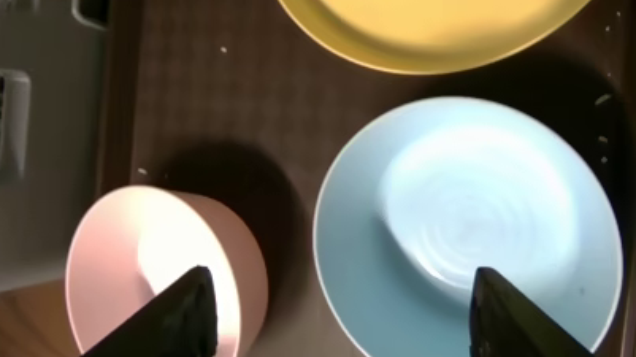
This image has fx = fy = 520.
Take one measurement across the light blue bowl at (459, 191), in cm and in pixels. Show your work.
True size ~ 11.8 cm
Edge pixels: (329, 300), (599, 184)
Size in pixels = sqrt((599 - 329)**2 + (300 - 184)**2) = 294 px
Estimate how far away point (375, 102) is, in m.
0.262
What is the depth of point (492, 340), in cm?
8.7
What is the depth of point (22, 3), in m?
0.284
